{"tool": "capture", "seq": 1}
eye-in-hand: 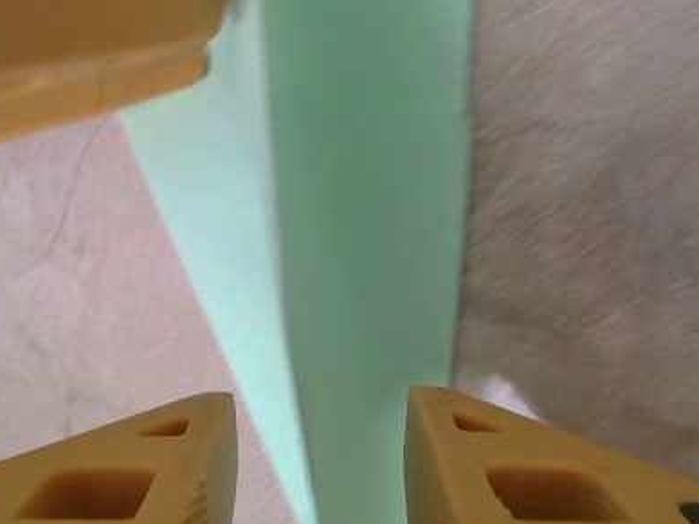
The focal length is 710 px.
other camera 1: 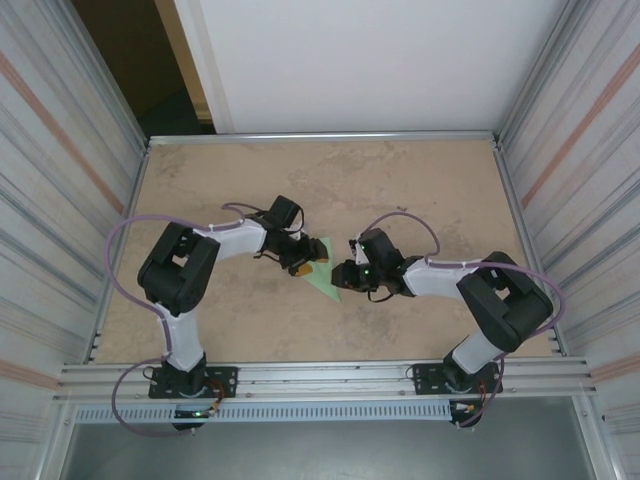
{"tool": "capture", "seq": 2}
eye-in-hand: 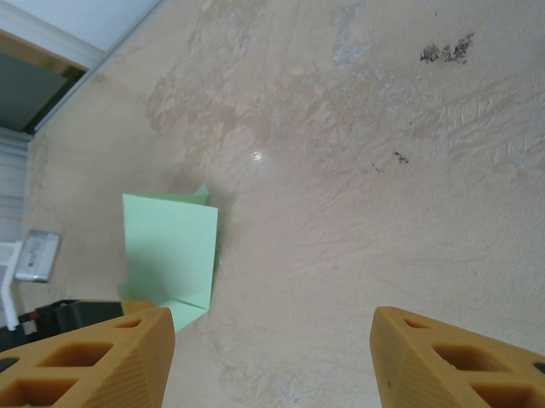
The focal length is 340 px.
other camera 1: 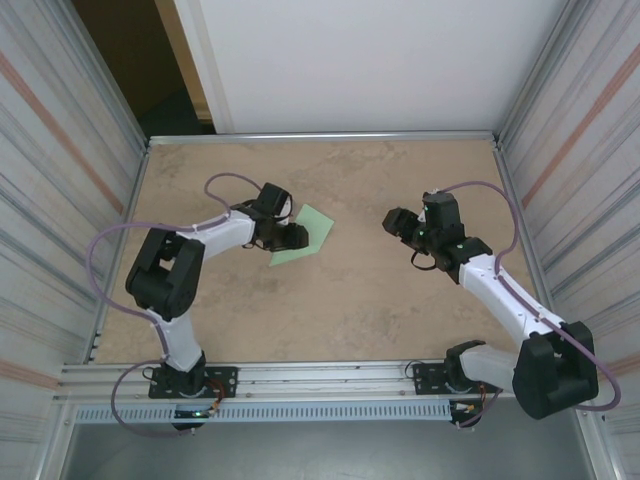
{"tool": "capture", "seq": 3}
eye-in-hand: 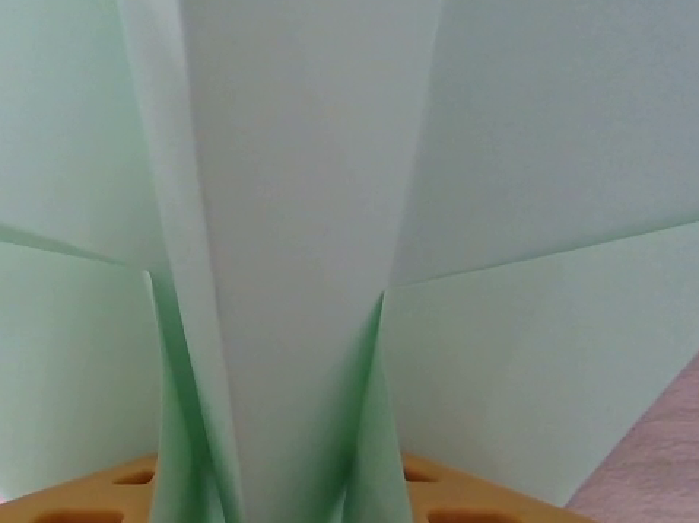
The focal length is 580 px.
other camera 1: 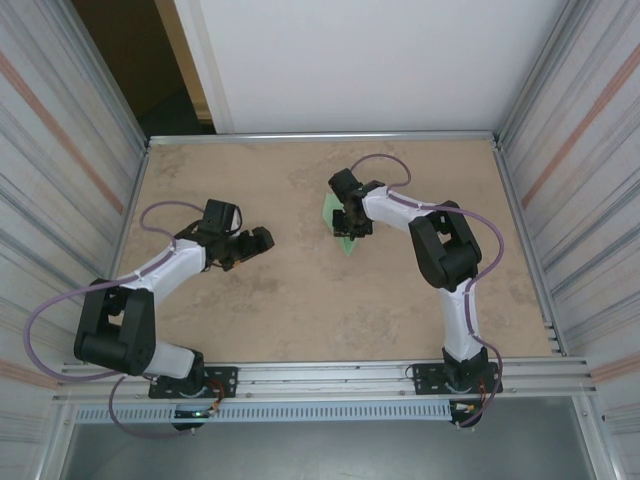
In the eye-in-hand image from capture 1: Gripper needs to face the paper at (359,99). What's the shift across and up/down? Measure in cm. You'd go 0.5 cm to the right and 3.2 cm up.
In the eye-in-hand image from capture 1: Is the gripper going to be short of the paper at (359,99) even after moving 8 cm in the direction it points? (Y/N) N
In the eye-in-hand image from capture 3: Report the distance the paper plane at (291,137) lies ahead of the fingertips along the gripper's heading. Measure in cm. 1.8 cm ahead.
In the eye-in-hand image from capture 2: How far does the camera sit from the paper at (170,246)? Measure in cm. It's 31.9 cm away.
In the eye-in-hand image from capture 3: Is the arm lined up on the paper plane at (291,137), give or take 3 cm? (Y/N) N
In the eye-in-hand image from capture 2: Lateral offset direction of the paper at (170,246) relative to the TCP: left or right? The answer is left.
